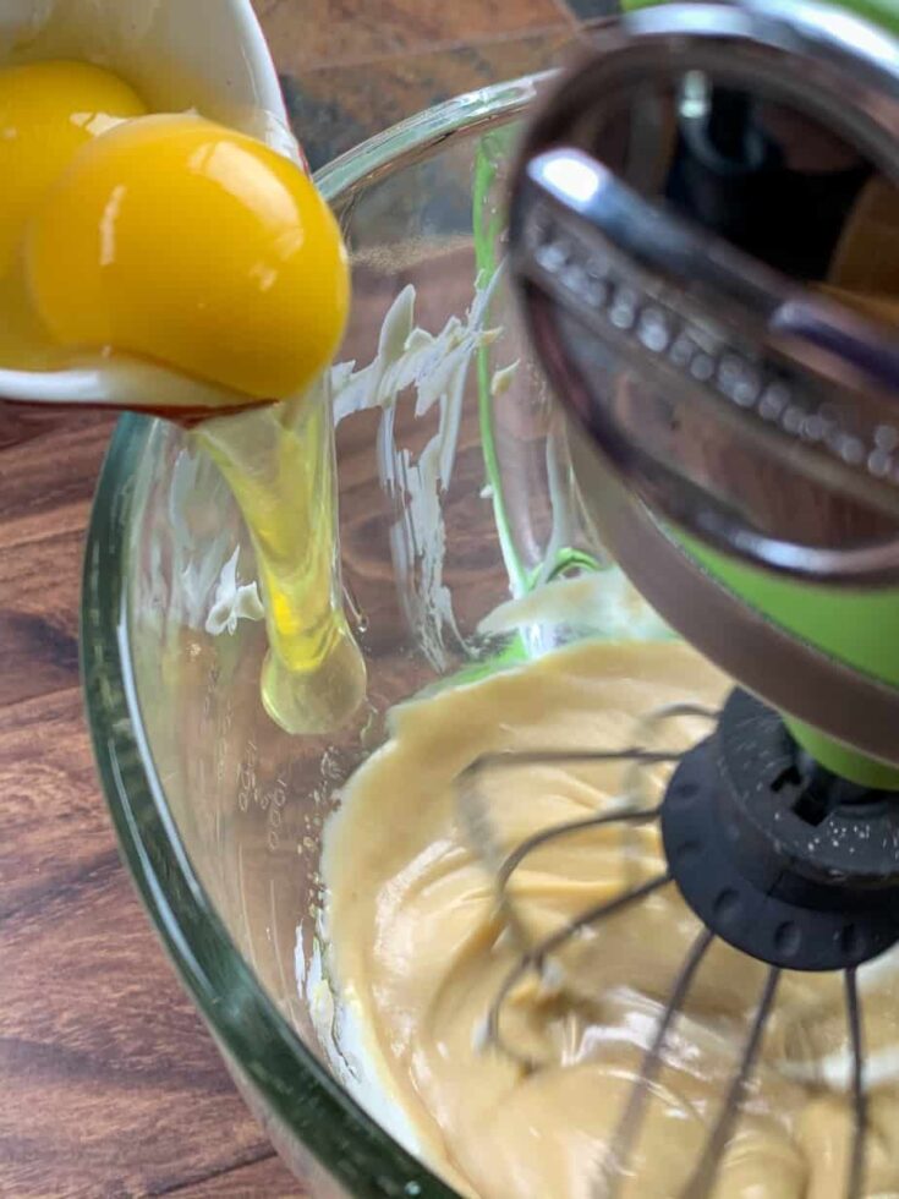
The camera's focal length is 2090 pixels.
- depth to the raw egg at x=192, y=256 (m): 0.26
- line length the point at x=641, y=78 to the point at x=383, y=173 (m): 0.14
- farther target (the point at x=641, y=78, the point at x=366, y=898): point at x=366, y=898
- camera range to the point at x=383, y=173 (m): 0.35
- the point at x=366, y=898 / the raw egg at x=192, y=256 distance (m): 0.13
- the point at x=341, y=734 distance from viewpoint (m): 0.36
